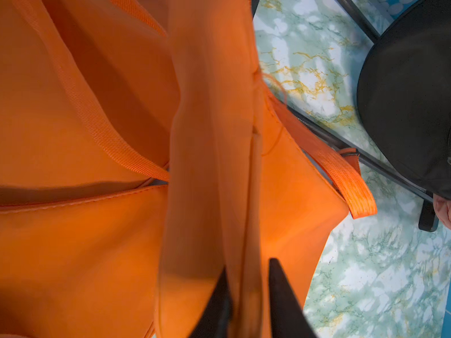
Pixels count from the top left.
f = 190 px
### The strap at x=140, y=163 would fall on which page of a book spread, left or right, if the image is printed mirrored?
right

### If the strap at x=140, y=163 were pushed directly away from the centre of the photo, which way would it move in the image, left or right?
left

